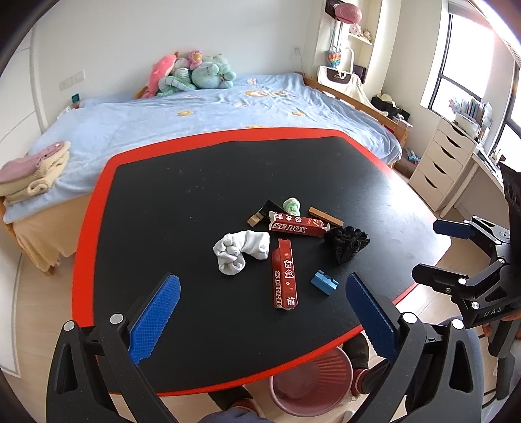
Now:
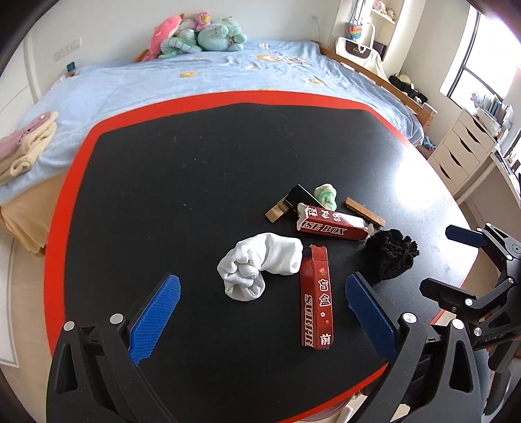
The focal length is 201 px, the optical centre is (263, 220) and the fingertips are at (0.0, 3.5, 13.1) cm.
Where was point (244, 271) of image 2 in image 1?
[230, 250]
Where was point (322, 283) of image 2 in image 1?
[286, 263]
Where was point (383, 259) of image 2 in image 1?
[336, 246]
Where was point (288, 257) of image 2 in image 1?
[258, 242]
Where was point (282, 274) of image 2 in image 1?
[258, 258]
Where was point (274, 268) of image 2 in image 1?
[250, 250]
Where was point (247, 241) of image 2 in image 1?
[232, 234]
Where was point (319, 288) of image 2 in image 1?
[284, 265]
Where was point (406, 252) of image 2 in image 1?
[354, 239]
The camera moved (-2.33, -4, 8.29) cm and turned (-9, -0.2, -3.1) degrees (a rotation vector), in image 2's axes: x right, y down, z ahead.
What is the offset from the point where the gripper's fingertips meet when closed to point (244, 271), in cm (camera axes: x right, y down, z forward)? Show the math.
Match in image 1: (230, 250)
Lens distortion: small
With the camera's turn undone = (230, 250) rotated by (9, 0.2, 3.1) degrees = (230, 216)
Disparity in y = 216 - 271 = -55 px
Pixels from centre = 216 - 220 = -4 px
Depth = (focal length × move down - pixels from centre × move ahead) / disparity = (201 × (-4) - (-4) × 8.29) / (-55) = (-804 - (-33.16)) / (-55) = -770.84 / (-55) = 14.0 cm
Right of the camera = (x - centre x) × depth / focal length = (244 - 263) × 14.0 / 201 = -1.3 cm
Down from the camera = (y - centre y) × depth / focal length = (271 - 220) × 14.0 / 201 = 3.6 cm
From the fingertips = (right, down, depth) - fingertips = (-1.3, 3.6, 14.0) - (0.0, 3.5, 13.1) = (-1.3, 0.1, 0.9) cm
Between the fingers? maybe
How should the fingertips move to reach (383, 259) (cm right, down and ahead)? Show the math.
Match in image 1: (336, 246)
Lens distortion: too large to triangulate
Estimated depth ≈ 17.8 cm
Right of the camera ≈ 12.4 cm
Down from the camera ≈ 4.0 cm
From the fingertips = (right, down, depth) - fingertips = (12.4, 4.0, 17.8) - (0.0, 3.5, 13.1) = (12.4, 0.5, 4.7) cm
Between the fingers? no
